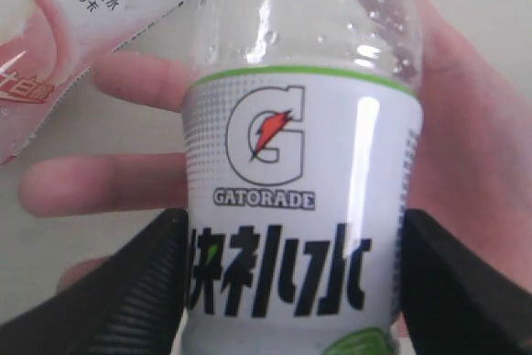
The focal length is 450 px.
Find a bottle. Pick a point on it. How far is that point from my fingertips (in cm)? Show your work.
Where the fingertips would meet: pixel (297, 244), depth ≈ 12.0 cm
Bottle: pixel (304, 114), depth ≈ 9.5 cm
Forward = object depth - fingertip depth = 9.5 - 12.0 = -2.5 cm
Right of the fingertips ≈ 0.1 cm
Down from the fingertips ≈ -3.4 cm
Straight-line distance = √(forward² + right² + down²) = √((-2.5)² + 0.1² + (-3.4)²) = 4.2 cm
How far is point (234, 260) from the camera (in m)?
0.093
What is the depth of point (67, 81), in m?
0.202
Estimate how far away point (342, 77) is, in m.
0.097
